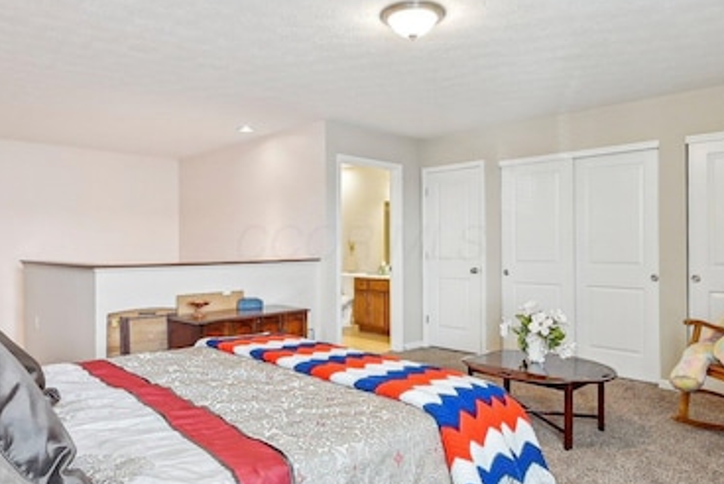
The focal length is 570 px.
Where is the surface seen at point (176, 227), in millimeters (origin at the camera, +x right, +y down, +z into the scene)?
(-2535, -202, 7733)

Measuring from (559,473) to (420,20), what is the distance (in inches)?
94.0

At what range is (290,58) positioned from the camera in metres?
3.69

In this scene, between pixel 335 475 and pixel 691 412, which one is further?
pixel 691 412

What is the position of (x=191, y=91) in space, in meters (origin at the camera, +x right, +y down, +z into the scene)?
(-1.33, -1.18, 4.44)

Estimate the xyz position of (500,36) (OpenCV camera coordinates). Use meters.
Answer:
(0.81, -1.20, 3.32)

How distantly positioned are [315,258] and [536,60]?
2716 mm

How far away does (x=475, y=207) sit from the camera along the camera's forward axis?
5.89 m

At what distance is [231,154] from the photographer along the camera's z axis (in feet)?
22.1

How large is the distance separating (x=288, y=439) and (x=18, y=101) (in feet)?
14.6

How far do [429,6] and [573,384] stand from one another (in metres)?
2.16

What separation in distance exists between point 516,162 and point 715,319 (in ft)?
7.07

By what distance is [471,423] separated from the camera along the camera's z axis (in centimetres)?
178

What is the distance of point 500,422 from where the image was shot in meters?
1.89

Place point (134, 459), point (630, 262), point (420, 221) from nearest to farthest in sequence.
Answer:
point (134, 459), point (630, 262), point (420, 221)

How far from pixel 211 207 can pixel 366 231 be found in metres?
2.38

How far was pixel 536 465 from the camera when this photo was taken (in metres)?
1.90

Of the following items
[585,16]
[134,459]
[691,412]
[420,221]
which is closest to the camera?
[134,459]

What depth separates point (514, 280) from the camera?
18.3 feet

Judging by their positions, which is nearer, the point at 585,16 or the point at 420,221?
the point at 585,16

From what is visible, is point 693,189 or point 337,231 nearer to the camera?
point 693,189

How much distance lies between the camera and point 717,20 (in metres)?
3.10

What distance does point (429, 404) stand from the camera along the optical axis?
1772mm
